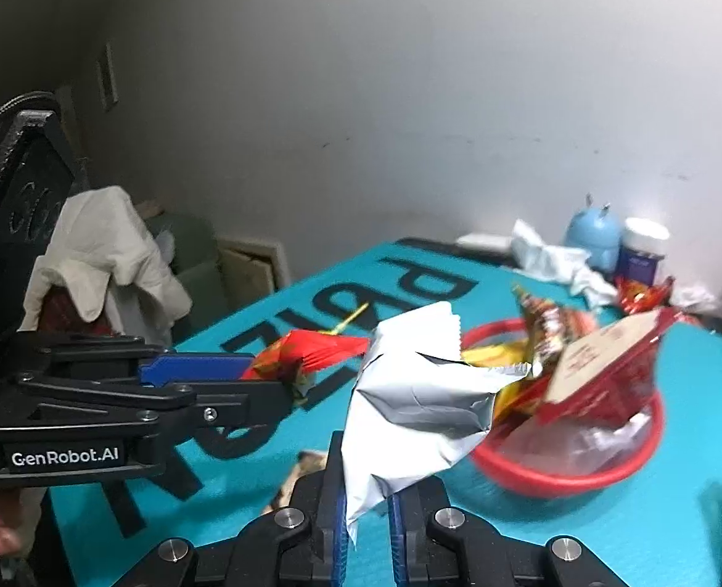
Prompt: Distance of the red basket at column 568, row 483 from the lens? Measure in centimeters. Tell me briefly.
Response: Roughly 16.8 centimeters from the viewpoint.

Prompt: Taking the crumpled silver packet at column 414, row 398 as the closer one, how much farther is the point at column 220, row 41? Measure in centimeters. Answer in a sentence.
Response: Depth difference is 77.5 centimeters.

Prompt: Need depth of the point at column 453, row 454 from the camera. Measure in centimeters. Answer in a sentence.
Response: It's roughly 8.4 centimeters from the lens.

